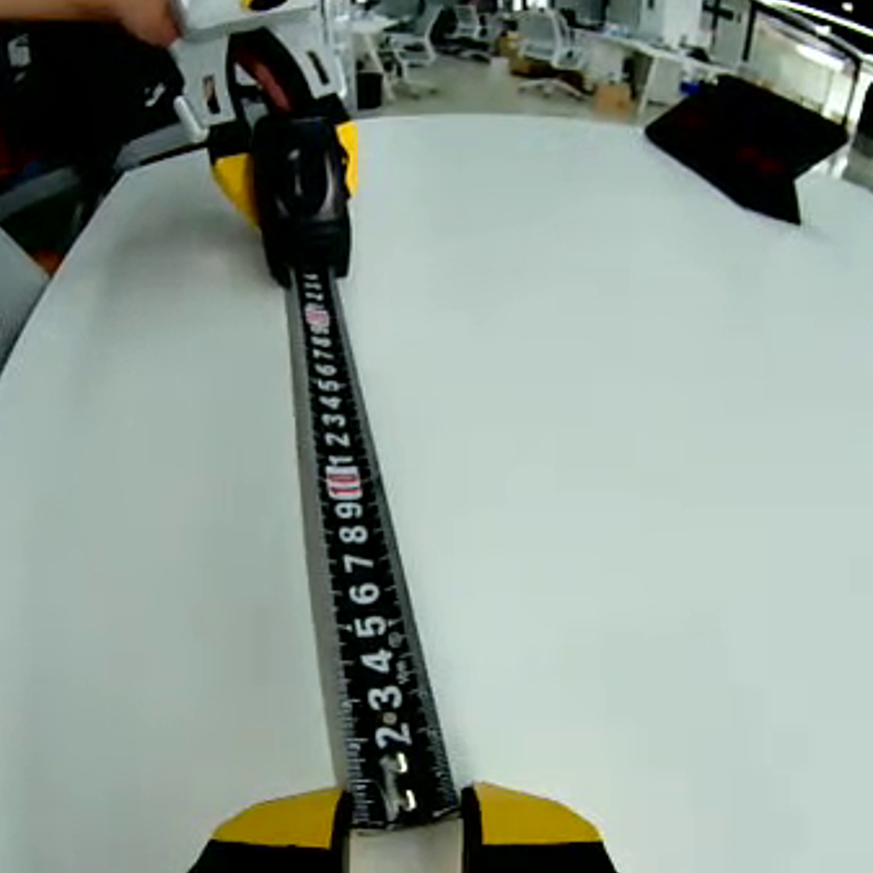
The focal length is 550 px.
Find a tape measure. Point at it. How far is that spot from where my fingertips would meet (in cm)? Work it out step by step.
Where the fingertips would meet: pixel (423, 767), depth ~ 12.5 cm
Tape measure: pixel (395, 770), depth ~ 11.9 cm
Forward = object depth - fingertip depth = 11.9 - 12.5 = -0.6 cm
Right of the fingertips ~ -0.7 cm
Down from the fingertips ~ -0.2 cm
Distance = sqrt(forward**2 + right**2 + down**2) = sqrt((-0.6)**2 + (-0.7)**2 + (-0.2)**2) = 0.9 cm
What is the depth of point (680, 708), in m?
0.13
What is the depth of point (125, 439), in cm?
20.1
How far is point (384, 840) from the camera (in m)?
0.12
